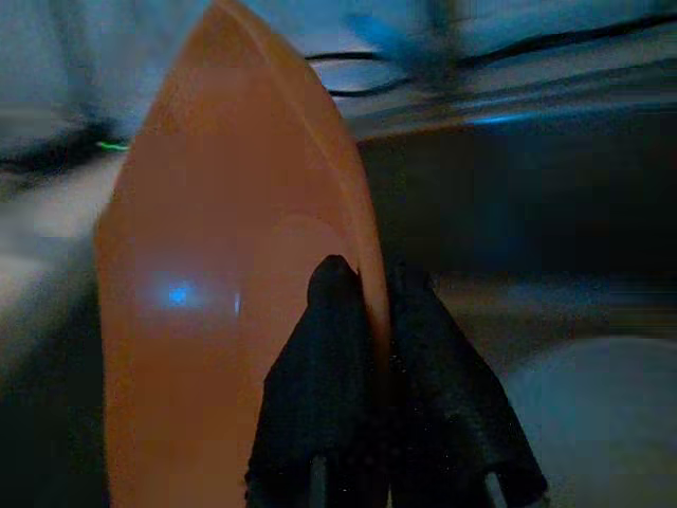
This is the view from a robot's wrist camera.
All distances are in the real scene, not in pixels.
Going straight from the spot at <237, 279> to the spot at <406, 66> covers 219 mm.
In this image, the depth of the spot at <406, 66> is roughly 319 mm.
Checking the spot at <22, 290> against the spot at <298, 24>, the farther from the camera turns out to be the spot at <298, 24>.
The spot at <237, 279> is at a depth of 193 mm.
